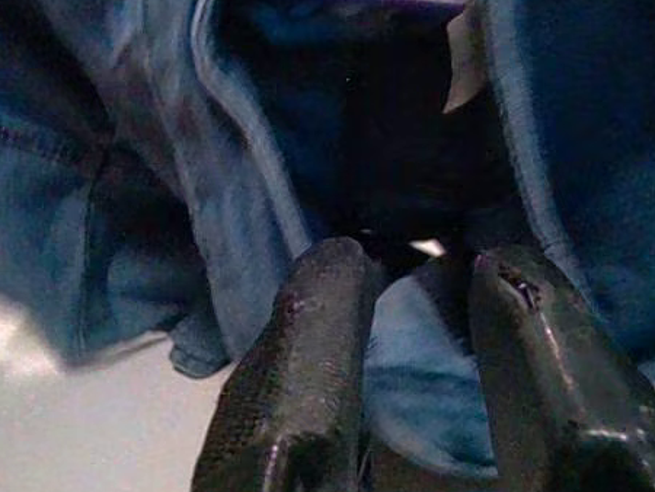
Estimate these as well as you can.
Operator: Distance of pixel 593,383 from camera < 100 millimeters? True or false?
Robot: true
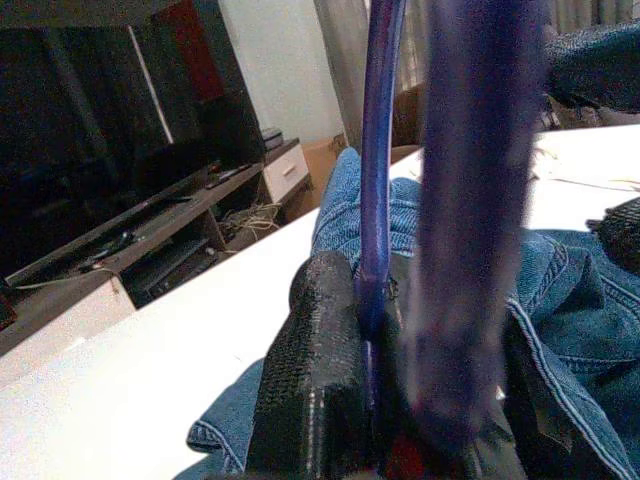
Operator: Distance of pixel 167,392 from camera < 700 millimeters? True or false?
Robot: true
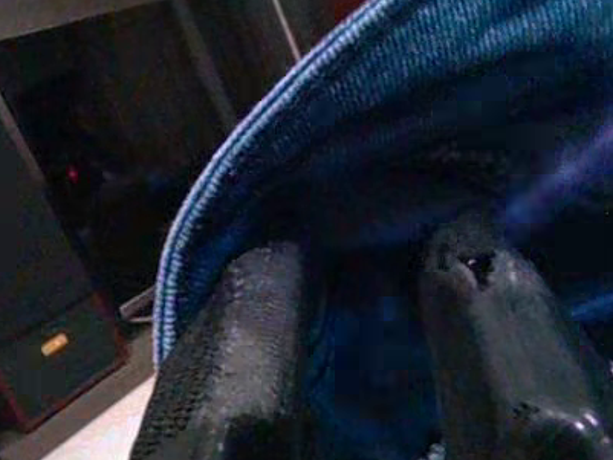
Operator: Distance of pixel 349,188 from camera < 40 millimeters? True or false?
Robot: false
